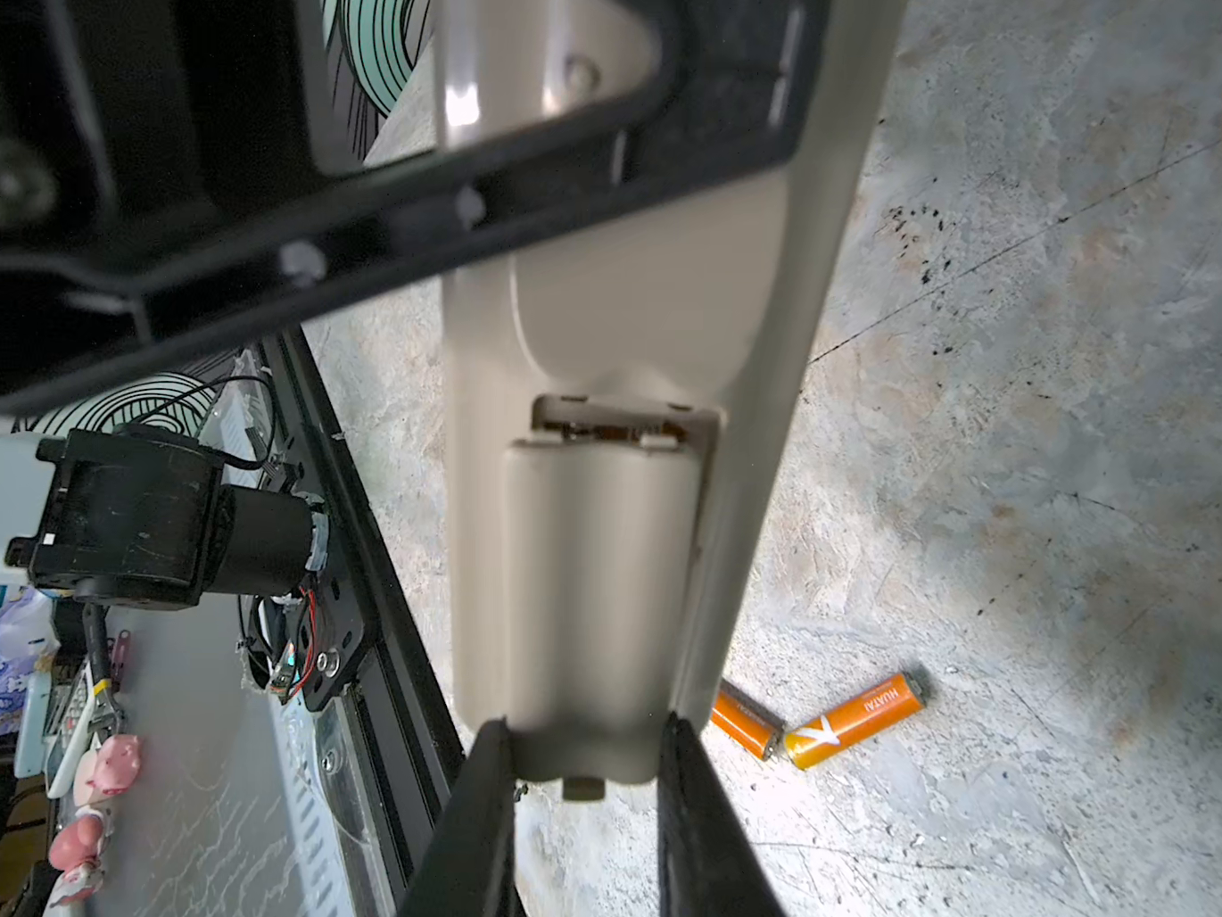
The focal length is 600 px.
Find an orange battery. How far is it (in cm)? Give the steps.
Location: (891, 701)
Edges: (789, 756), (913, 689)
Apparent size = sqrt((913 - 789)^2 + (756 - 689)^2) = 141 px
Physical size ≈ 4.2 cm
Depth = focal length * physical size / apparent size = 600 * 4.2 / 141 = 17.9 cm
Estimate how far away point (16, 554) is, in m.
0.281
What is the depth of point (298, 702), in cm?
38.1
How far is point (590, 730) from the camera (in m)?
0.086
